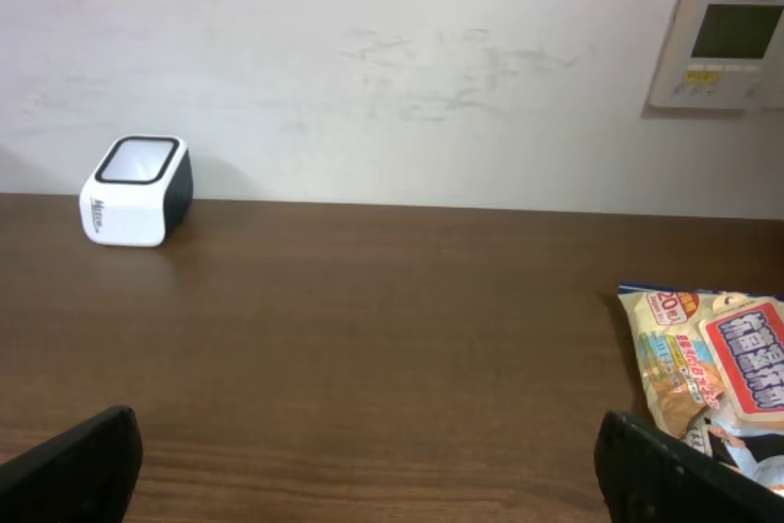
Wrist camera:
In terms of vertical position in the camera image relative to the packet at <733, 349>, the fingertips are further down.
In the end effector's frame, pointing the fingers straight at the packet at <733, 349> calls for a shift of 25.1 centimeters right and 11.8 centimeters down.
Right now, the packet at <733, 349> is 34.0 centimeters from the gripper tips.
